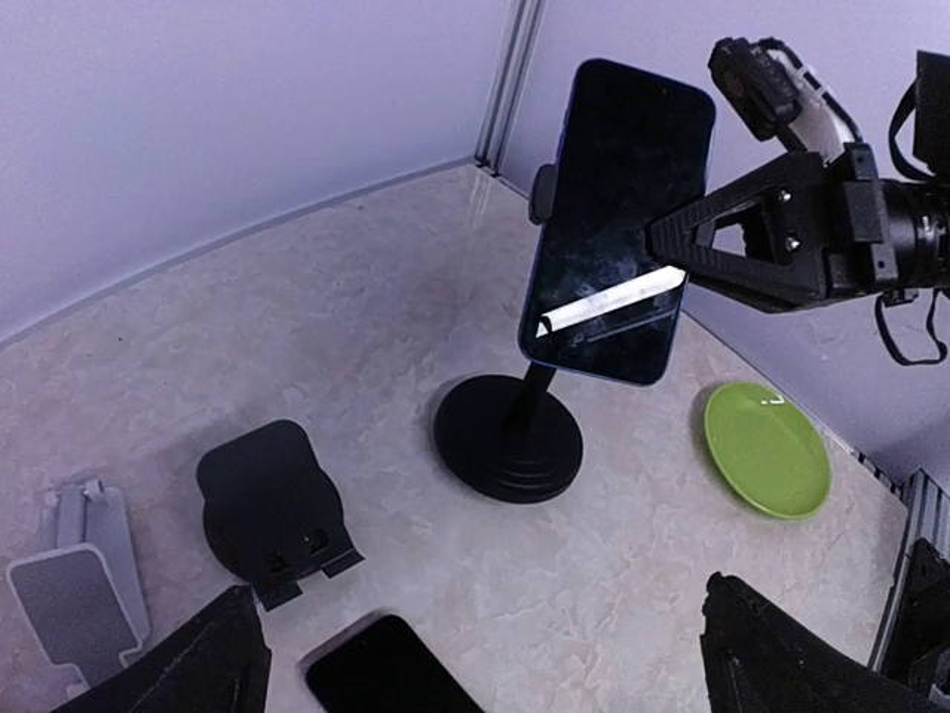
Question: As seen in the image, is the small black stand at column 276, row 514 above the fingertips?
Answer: Yes.

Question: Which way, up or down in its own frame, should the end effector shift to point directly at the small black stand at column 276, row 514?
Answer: The gripper should go down.

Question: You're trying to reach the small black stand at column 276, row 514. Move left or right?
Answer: I'm going with left.

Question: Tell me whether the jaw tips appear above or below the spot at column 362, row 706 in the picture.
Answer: The jaw tips appear above the spot at column 362, row 706 in the picture.

